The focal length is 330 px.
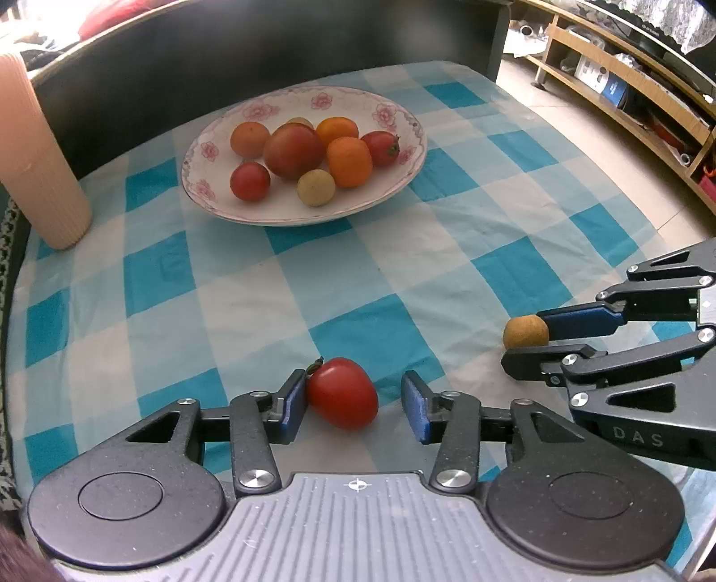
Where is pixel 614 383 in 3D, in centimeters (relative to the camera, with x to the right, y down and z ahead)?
(10.0, 3.1, 9.9)

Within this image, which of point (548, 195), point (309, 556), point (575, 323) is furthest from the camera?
point (548, 195)

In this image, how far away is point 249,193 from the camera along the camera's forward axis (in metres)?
0.211

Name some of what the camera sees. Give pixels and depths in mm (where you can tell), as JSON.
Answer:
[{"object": "red tomato", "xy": [343, 394], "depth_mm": 138}, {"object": "flowered plate", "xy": [206, 148], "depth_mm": 233}, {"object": "brown fruit", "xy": [526, 331], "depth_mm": 161}, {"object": "ribbed pink cup", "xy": [40, 157]}]

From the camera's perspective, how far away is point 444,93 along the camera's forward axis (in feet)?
1.057

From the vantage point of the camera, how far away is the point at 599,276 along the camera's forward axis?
0.204 metres

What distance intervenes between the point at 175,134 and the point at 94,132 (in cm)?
9.6

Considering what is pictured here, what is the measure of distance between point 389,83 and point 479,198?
0.666 feet

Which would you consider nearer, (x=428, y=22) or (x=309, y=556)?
(x=309, y=556)

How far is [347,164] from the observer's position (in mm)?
209

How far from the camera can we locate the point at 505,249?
21.5 centimetres

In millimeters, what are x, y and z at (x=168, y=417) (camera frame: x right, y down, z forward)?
(-55, 34, 83)

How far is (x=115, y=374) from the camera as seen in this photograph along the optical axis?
0.165 m

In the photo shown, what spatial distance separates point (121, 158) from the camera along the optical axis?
0.274 metres

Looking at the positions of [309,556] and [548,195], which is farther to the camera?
[548,195]

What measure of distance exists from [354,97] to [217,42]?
153mm

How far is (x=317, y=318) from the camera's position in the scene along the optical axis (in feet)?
0.622

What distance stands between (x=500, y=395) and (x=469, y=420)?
3.61 inches
